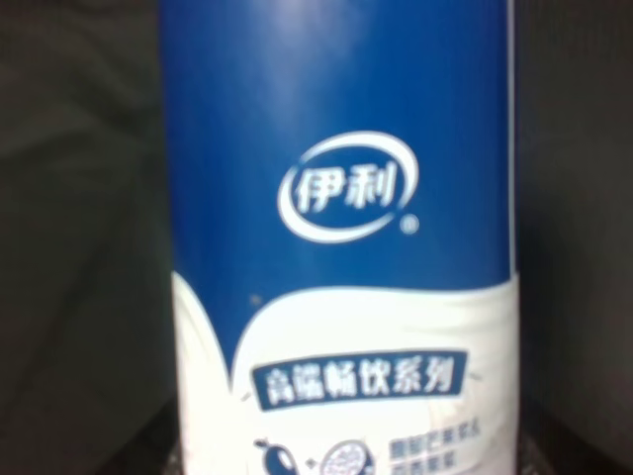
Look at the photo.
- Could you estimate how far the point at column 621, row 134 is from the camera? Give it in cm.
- About 23.3cm from the camera.
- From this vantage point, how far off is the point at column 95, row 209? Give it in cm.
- Approximately 22.6cm.
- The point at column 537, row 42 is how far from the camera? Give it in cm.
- Depth: 23.2cm.
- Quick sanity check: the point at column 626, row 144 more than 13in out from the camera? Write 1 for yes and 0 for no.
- 0
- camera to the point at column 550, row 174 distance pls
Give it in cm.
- Around 23.2cm.
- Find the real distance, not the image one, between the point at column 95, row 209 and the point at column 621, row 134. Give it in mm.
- Roughly 204mm in a straight line.
